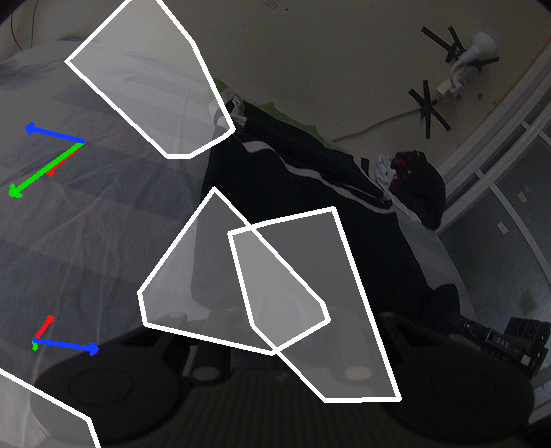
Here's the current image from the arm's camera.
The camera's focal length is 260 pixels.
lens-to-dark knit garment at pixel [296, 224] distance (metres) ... 0.245
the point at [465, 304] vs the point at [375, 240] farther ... point at [465, 304]
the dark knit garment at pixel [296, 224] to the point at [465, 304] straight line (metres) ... 0.523
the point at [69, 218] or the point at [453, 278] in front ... point at [69, 218]
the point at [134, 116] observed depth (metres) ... 0.235
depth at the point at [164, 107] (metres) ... 0.282
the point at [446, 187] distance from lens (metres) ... 0.779
